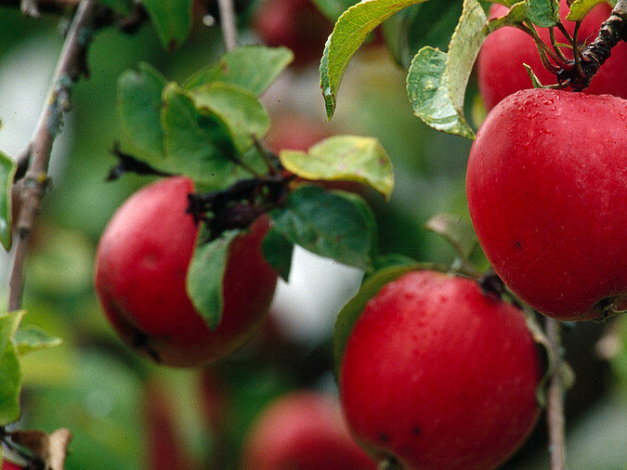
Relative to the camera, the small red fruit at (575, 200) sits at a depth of 16 in.
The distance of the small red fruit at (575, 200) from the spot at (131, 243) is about 7 in.
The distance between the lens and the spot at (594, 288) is 16 in.
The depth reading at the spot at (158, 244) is 20 in.
